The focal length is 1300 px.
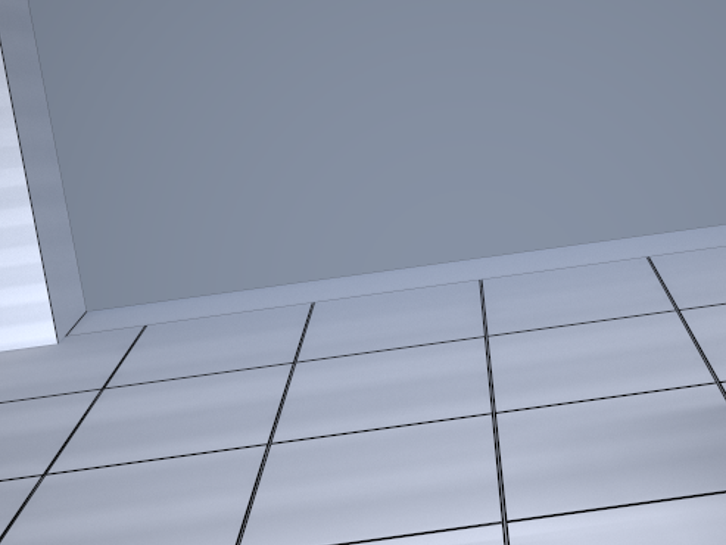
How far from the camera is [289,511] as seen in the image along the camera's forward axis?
10.4 ft

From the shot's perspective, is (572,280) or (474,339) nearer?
(474,339)

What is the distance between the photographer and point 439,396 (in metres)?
3.69

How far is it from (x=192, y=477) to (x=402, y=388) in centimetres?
67

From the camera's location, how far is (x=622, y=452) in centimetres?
317

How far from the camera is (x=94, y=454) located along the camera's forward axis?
12.2 ft

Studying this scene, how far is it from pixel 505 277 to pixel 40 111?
5.87 feet

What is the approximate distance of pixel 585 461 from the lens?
10.4 ft

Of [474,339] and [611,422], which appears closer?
[611,422]

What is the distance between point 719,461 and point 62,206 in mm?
2795

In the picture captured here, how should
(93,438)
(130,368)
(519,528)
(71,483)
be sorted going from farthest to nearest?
(130,368) → (93,438) → (71,483) → (519,528)

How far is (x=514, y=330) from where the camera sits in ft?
13.5

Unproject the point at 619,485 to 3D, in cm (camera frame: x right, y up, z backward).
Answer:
(59, -48, -301)

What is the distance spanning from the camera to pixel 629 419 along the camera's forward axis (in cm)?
334

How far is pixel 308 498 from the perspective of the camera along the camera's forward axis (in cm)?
323

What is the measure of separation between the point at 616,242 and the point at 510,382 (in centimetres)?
133

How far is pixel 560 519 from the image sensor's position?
2.91 meters

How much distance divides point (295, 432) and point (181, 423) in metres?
0.39

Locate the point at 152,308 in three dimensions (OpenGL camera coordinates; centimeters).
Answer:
(-78, -12, -499)

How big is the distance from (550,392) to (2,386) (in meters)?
1.85

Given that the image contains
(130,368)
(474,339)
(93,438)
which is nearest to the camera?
(93,438)

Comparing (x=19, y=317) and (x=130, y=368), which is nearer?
(x=130, y=368)

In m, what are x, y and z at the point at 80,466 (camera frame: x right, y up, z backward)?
(-0.75, -0.51, -3.66)
